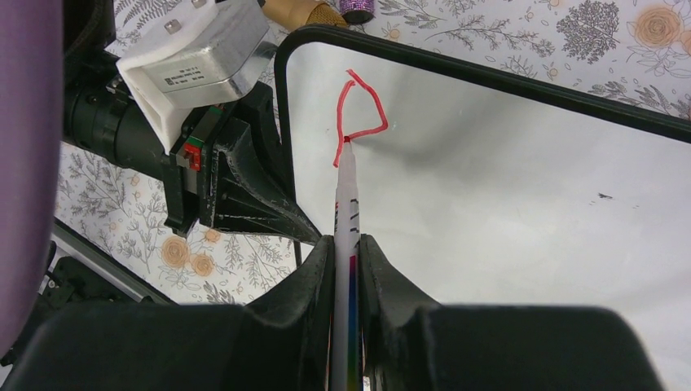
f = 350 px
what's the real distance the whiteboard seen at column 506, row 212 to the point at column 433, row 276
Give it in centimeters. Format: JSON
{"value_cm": 9.6}

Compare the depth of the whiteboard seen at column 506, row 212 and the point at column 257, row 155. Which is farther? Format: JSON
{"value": "point at column 257, row 155"}

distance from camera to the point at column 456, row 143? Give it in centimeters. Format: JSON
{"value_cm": 15.3}

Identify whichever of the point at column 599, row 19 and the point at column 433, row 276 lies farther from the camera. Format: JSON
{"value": "point at column 599, row 19"}

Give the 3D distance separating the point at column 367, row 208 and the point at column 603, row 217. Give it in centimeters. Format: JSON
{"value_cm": 11.9}

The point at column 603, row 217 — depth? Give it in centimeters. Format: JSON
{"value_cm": 15.7}

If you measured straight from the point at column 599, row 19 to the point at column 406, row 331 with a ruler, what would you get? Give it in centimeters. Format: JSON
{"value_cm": 44.0}

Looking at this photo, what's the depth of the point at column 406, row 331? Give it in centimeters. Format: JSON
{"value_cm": 4.1}

